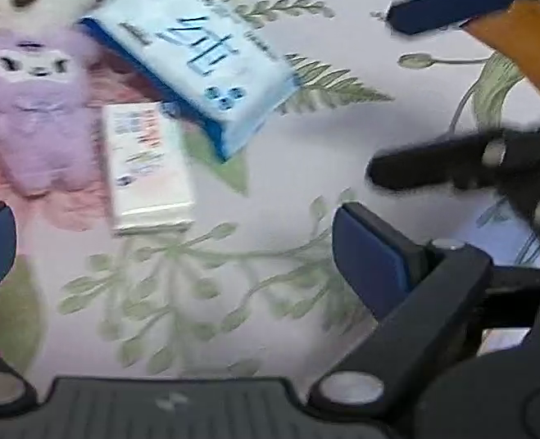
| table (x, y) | (243, 293) |
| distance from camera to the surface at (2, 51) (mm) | 313 |
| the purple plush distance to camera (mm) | 310 |
